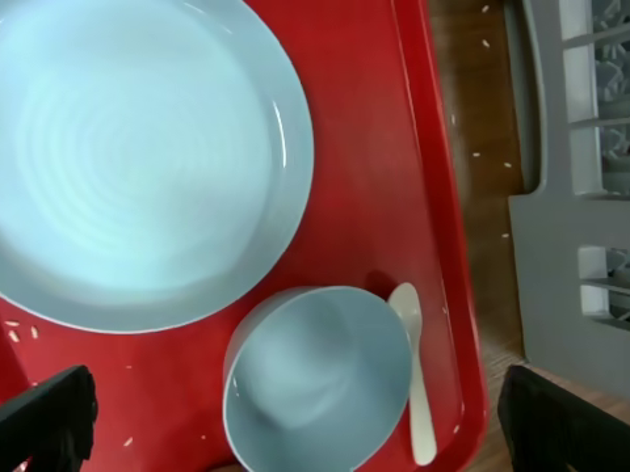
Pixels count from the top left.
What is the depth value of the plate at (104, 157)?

Approximately 0.215 m.

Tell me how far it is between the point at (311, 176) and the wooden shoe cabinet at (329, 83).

I don't see any wooden shoe cabinet in this image.

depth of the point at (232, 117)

Its depth is about 0.240 m.

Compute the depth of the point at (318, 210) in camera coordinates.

I'd say 0.275 m.

